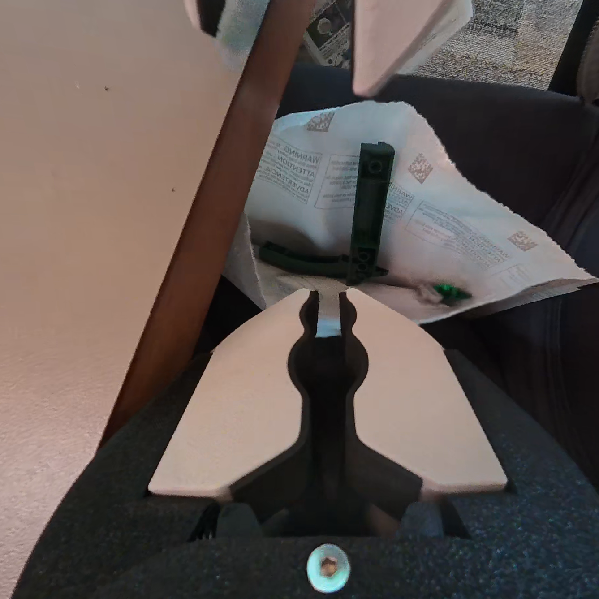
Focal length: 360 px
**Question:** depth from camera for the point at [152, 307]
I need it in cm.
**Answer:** 8.9 centimetres

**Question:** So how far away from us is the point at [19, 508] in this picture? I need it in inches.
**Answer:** 3.0 inches

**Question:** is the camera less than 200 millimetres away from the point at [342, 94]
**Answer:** no

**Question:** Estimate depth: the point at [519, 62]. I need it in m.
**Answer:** 0.963 metres

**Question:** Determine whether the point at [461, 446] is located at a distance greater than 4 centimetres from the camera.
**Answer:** yes

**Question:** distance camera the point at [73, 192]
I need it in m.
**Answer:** 0.096 metres

